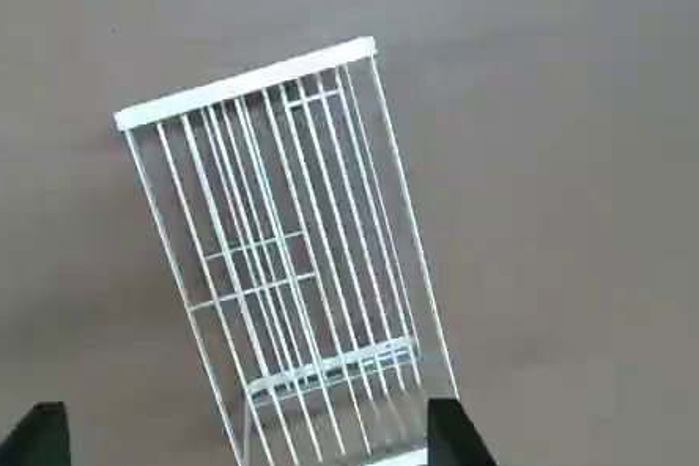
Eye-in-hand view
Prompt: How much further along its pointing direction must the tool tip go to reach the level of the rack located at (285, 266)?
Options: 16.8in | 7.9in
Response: 16.8in

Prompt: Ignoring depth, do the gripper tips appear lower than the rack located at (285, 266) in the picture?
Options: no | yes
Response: yes

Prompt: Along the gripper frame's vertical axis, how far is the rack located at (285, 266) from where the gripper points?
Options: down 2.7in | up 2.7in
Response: down 2.7in

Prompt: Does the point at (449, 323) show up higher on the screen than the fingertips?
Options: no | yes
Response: yes

